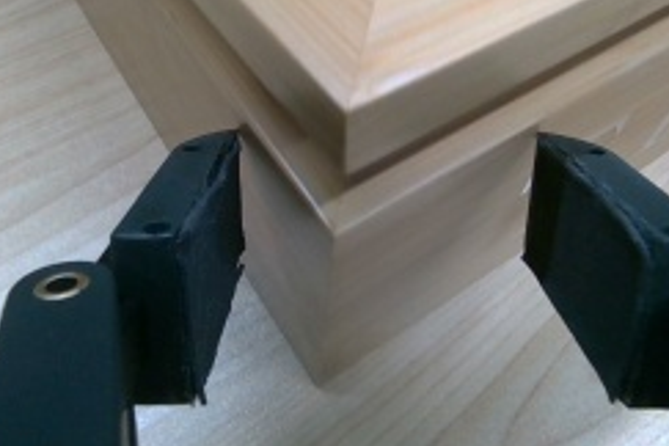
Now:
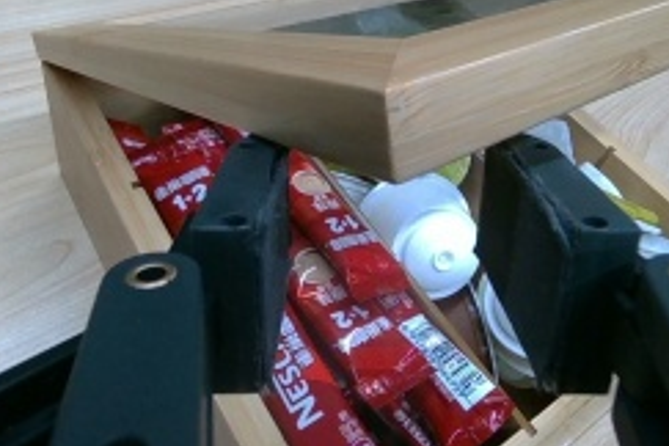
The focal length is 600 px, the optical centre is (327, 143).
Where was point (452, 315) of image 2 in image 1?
out of view
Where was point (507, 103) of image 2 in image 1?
moved
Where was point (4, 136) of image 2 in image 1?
out of view
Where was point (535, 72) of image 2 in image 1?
moved
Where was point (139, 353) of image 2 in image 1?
on the gripper
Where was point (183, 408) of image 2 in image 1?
on the gripper
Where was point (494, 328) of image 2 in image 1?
out of view
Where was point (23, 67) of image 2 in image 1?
out of view
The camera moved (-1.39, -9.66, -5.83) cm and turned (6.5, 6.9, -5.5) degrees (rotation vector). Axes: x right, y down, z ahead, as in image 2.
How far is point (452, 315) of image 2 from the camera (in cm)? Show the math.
Match in image 1: out of view, so can't triangulate
Estimated depth ≈ 22.9 cm
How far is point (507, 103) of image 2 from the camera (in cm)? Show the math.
Match in image 1: it moved, so can't triangulate
Estimated depth ≈ 8.7 cm
